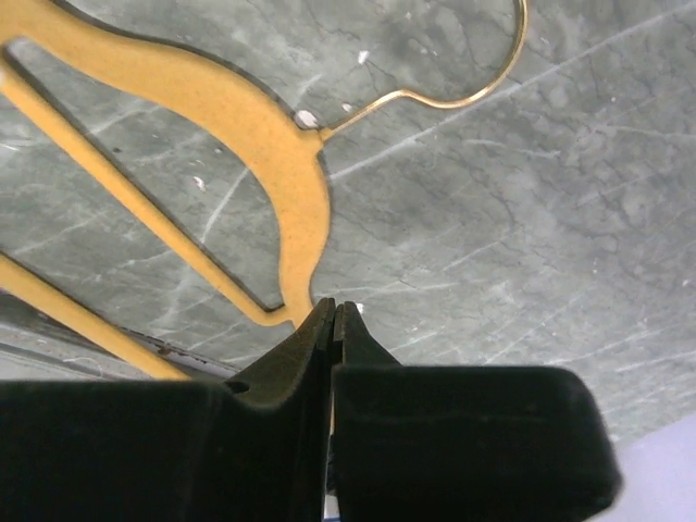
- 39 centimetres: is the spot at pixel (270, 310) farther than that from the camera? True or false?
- False.
